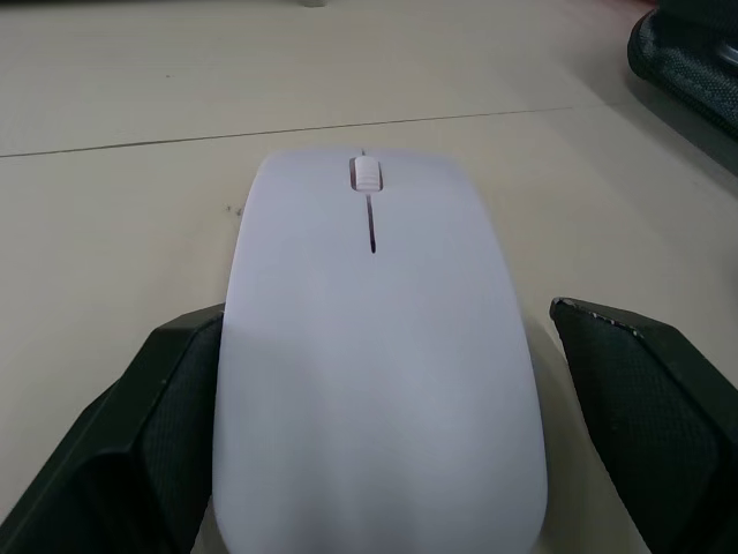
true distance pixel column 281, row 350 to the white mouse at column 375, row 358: 1.6cm
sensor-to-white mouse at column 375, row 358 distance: 7.8cm
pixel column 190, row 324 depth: 8.1cm
